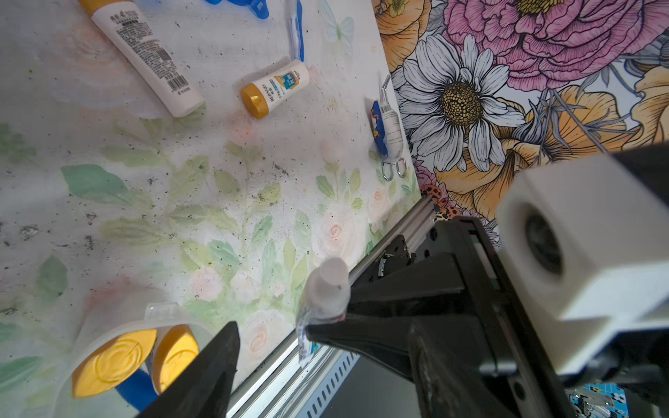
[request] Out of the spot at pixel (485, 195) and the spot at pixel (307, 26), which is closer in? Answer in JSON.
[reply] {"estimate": "spot at pixel (307, 26)"}
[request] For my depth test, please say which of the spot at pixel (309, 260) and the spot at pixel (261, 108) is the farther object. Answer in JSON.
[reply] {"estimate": "spot at pixel (309, 260)"}
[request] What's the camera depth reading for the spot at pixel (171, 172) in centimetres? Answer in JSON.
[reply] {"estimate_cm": 25.9}
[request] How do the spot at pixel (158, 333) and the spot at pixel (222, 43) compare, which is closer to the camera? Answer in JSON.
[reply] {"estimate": "spot at pixel (158, 333)"}
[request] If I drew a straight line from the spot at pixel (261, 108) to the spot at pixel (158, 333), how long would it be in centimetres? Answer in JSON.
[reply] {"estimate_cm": 26.2}
